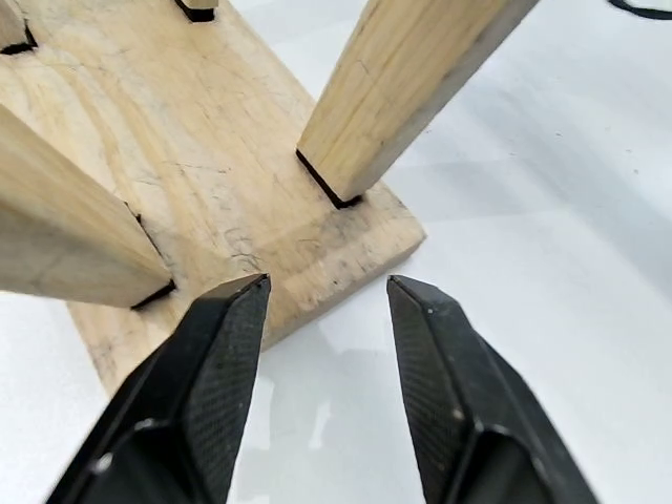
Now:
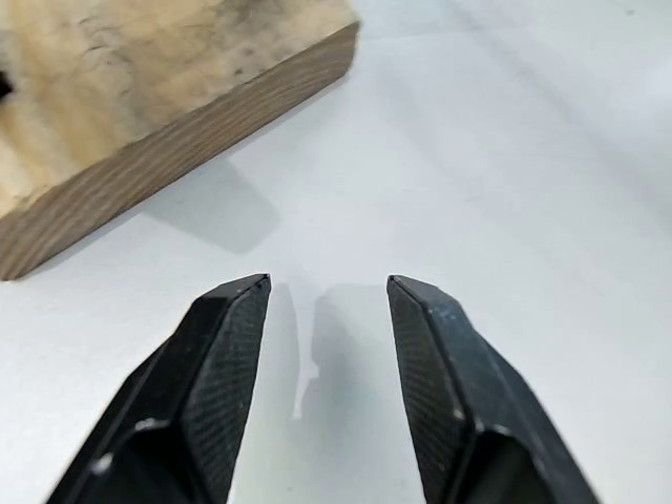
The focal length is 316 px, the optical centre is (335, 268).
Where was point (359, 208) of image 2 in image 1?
hidden
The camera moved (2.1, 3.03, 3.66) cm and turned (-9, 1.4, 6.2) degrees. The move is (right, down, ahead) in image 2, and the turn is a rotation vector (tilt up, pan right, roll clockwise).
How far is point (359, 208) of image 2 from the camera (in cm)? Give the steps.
Match in image 1: hidden, so can't triangulate
Estimated depth ≈ 13.8 cm
